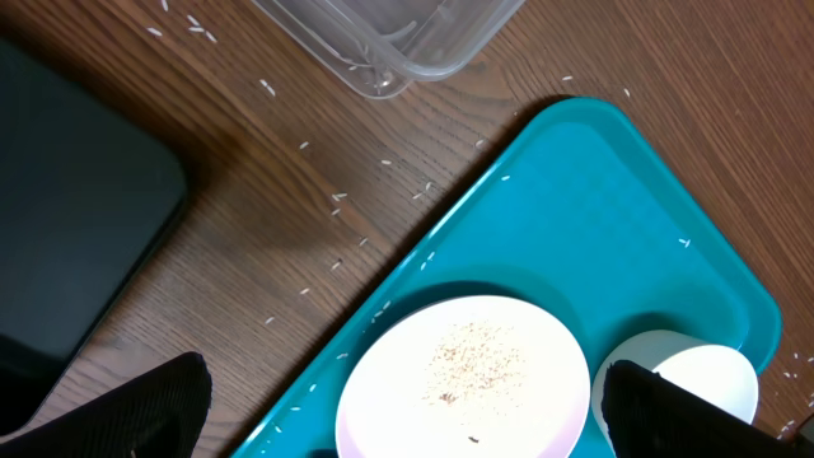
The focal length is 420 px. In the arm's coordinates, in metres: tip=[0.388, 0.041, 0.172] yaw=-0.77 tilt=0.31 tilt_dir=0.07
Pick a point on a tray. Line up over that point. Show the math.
Tray: pixel (578, 233)
Going straight down, the gripper lands at: (347, 222)
Offset right in the image ≈ 0.163 m
Offset up in the image ≈ -0.013 m
Image right, in the arm's axes = (cos(yaw), sin(yaw)) = (cos(-0.77), sin(-0.77)) = (0.718, -0.696)
Image up, in the arm's axes = (-sin(yaw), cos(yaw)) = (0.696, 0.718)
Move = offset right · image right + offset up · image up = 0.163 · (0.718, -0.696) + (-0.013) · (0.696, 0.718) = (0.108, -0.123) m
Target = tip + move = (0.388, 0.041) + (0.108, -0.123) = (0.496, -0.082) m
Distance to move = √(0.108² + (-0.123)²) = 0.164 m
Lined up already (within 0.02 m)? 0.164 ≥ 0.02, so no
